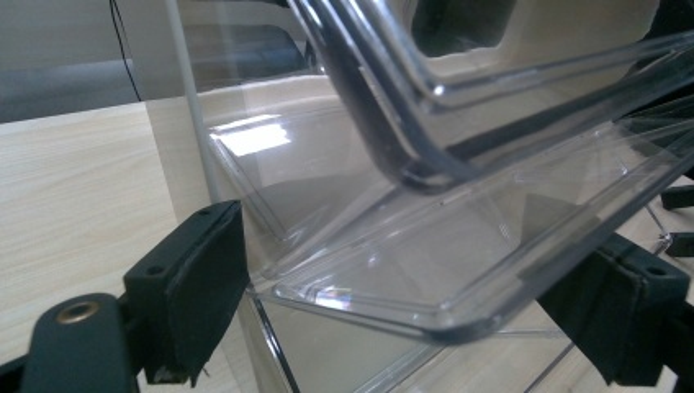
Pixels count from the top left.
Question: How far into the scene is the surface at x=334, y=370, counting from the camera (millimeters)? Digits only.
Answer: 216

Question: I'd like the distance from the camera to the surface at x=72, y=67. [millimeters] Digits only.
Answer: 1327

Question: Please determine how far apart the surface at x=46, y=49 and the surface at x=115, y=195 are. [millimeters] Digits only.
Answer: 1376

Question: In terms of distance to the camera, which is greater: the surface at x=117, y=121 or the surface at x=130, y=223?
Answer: surface at x=117, y=121

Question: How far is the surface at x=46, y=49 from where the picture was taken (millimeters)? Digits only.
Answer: 1236

